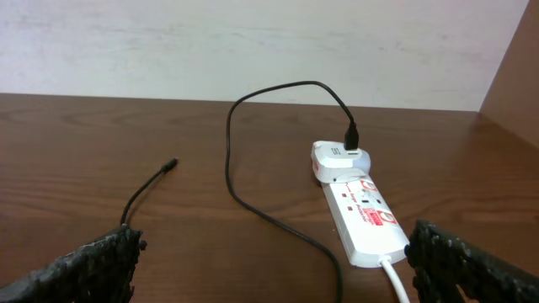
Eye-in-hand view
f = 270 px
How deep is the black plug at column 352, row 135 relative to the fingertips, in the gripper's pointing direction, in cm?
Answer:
24.7 cm or so.
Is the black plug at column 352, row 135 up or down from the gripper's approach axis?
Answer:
In the tool frame, pointing straight at the black plug at column 352, row 135 requires the gripper to move down.
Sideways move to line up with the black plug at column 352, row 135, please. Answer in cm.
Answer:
For the black plug at column 352, row 135: 10.5 cm to the right.
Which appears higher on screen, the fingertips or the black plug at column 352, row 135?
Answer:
The black plug at column 352, row 135 is higher in the image.
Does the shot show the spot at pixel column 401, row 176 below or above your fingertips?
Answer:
The spot at pixel column 401, row 176 appears above the fingertips in the shot.
